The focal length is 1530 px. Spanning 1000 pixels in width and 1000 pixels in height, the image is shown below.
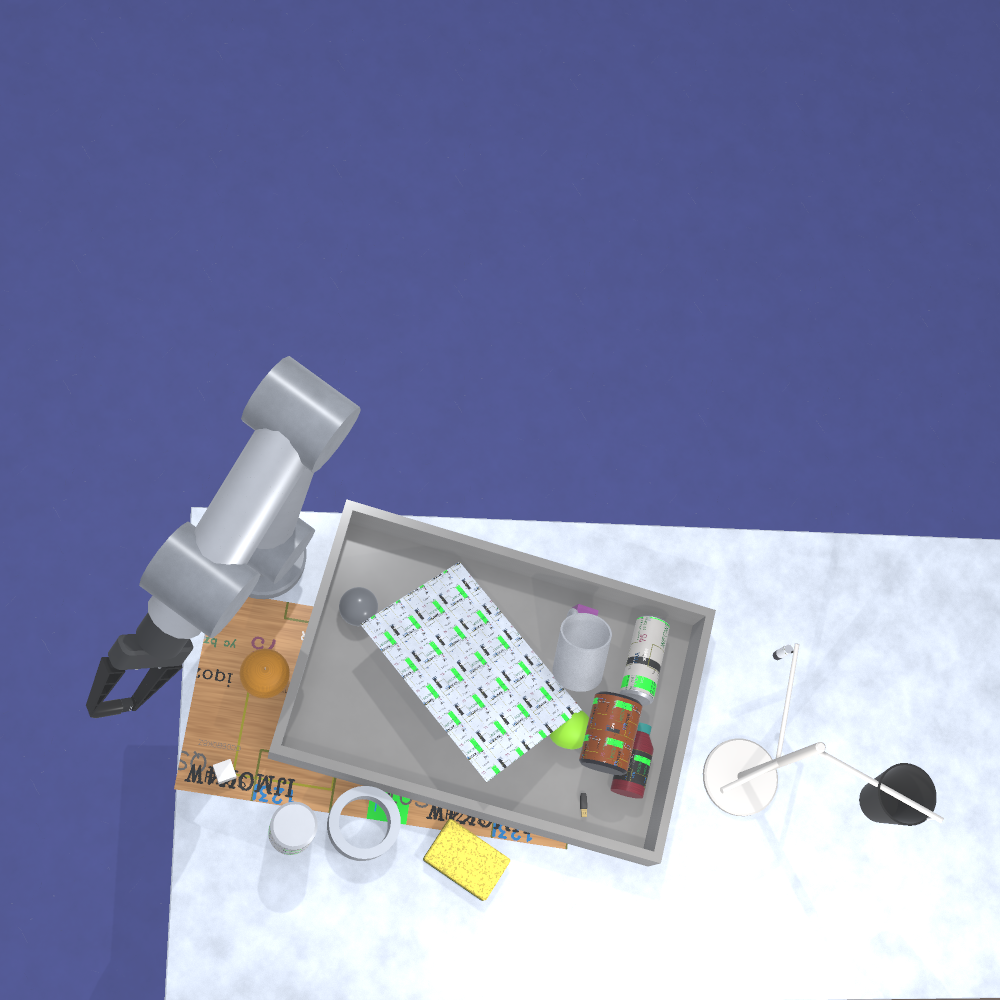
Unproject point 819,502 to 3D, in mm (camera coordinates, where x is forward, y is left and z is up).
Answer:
(3415, -711, -6)

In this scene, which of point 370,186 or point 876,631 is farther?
point 370,186

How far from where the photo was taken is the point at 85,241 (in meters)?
3.303

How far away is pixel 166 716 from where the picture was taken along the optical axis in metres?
3.043

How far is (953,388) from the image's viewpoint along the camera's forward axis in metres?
3.555

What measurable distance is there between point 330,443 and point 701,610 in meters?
0.774

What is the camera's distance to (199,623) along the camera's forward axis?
1.868 metres

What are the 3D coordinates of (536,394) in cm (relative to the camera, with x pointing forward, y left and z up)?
(337.6, -8.0, 23.2)

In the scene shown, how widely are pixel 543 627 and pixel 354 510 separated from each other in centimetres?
35.2

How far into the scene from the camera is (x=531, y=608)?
7.954 feet

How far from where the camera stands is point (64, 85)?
3401 mm

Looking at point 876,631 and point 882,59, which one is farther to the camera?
point 882,59

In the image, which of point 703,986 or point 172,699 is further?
point 172,699

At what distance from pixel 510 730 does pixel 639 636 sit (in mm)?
265

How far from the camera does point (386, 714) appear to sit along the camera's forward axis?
2.338m

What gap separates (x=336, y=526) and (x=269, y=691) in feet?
0.965

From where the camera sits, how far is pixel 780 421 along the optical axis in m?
3.456
